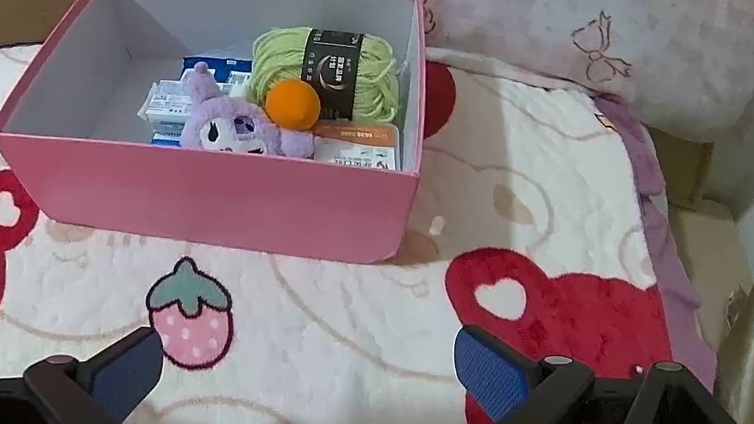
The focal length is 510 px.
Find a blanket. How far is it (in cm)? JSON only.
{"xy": [347, 360], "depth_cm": 31.1}
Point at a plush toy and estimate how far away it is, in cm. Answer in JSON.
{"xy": [238, 132], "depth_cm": 34.3}
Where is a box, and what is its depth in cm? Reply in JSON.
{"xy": [210, 193], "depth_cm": 30.6}
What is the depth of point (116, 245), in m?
0.363
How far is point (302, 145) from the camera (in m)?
0.348
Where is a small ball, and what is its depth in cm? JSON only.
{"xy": [292, 106], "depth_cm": 35.1}
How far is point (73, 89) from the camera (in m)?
0.386
